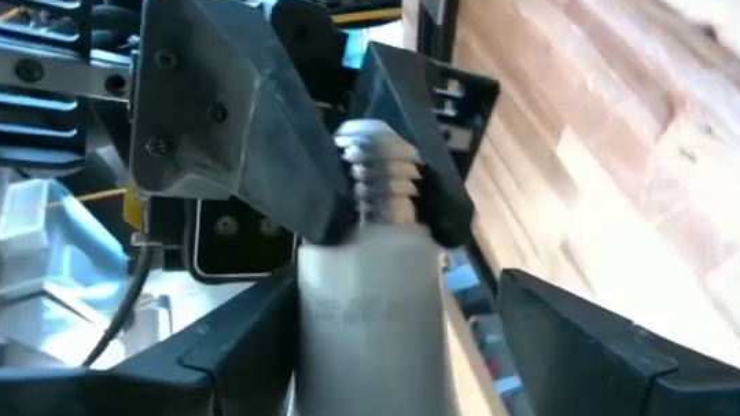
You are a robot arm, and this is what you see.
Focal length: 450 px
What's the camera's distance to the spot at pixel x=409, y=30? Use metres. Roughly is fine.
0.65 metres.

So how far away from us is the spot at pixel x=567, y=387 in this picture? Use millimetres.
75 millimetres.

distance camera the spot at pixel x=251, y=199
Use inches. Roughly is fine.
5 inches.

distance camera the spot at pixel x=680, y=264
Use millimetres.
315 millimetres.

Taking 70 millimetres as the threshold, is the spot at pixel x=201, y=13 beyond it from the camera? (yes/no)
Yes.

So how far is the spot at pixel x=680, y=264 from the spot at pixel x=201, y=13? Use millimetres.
344 millimetres.

